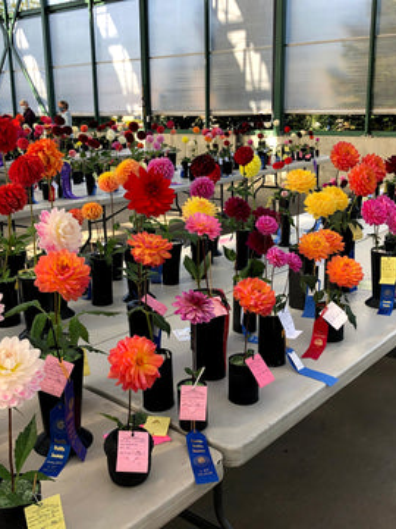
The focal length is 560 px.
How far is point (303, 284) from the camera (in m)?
1.889
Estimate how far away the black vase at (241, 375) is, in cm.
126.9
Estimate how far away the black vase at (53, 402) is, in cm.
113.7
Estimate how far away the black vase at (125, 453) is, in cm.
101.0
